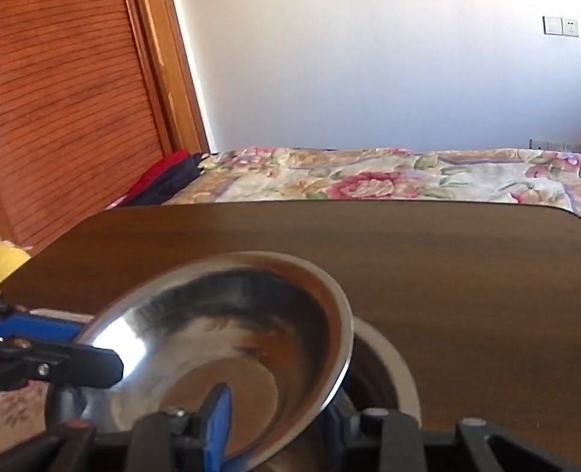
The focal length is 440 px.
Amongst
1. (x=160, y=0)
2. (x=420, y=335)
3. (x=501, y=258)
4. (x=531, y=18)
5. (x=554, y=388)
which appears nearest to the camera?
(x=554, y=388)

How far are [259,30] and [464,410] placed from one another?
2.277m

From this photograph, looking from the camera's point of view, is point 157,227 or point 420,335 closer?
point 420,335

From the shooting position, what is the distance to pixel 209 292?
7.56 inches

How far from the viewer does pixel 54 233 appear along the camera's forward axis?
1083 millimetres

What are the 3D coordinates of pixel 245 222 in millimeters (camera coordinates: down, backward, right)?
(-16, -502, -51)

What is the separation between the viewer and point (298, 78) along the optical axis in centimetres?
220.4

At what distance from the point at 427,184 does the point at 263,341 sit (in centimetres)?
111.5

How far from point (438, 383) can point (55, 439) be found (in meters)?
0.222

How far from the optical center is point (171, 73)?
2258mm

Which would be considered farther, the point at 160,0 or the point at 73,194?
the point at 160,0

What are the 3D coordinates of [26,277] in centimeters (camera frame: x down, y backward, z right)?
(4.6, -49.8, -34.0)

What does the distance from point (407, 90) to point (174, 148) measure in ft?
3.824

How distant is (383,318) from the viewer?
0.309m

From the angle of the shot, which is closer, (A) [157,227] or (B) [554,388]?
(B) [554,388]

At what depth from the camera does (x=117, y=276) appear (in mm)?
444

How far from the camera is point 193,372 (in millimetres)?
179

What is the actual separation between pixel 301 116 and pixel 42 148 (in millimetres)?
1504

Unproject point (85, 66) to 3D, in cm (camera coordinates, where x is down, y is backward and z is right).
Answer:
(-51.4, -113.8, -59.1)

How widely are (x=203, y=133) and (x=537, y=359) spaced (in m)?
2.481

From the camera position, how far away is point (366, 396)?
0.172m

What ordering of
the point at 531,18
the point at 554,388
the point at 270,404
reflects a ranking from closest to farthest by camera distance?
1. the point at 270,404
2. the point at 554,388
3. the point at 531,18

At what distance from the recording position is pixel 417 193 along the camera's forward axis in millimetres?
1163
